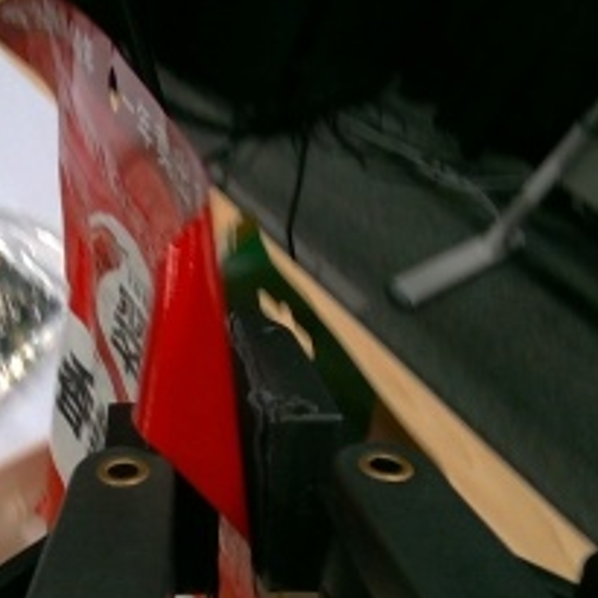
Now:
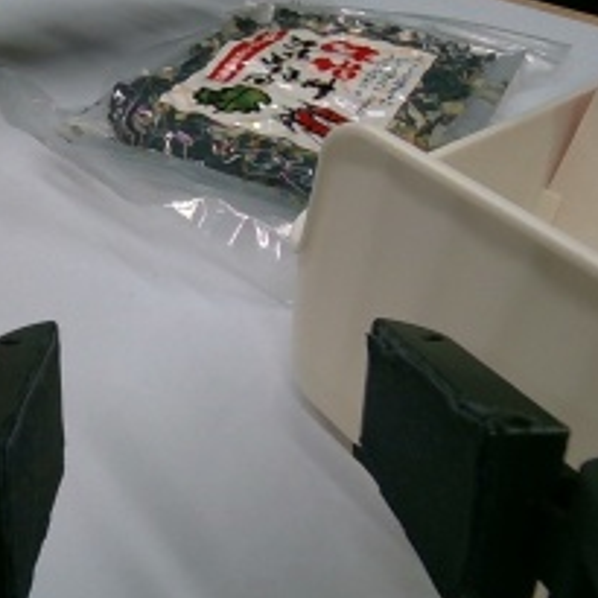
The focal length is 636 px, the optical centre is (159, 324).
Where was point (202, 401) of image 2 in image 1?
out of view
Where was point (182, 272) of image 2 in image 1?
out of view
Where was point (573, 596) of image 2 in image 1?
on the gripper
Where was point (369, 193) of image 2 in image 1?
out of view
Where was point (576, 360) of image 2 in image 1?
out of view
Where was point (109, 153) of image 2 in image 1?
out of view
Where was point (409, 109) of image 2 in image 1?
out of view
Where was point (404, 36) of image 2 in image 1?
out of view
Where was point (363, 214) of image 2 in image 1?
out of view
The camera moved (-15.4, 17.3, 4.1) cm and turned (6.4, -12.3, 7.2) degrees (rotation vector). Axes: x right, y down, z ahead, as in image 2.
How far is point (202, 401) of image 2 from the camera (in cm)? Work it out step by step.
Same point in image 1: out of view, so can't triangulate
Estimated depth ≈ 19.0 cm
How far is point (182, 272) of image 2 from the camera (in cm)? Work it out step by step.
Same point in image 1: out of view, so can't triangulate
Estimated depth ≈ 23.4 cm
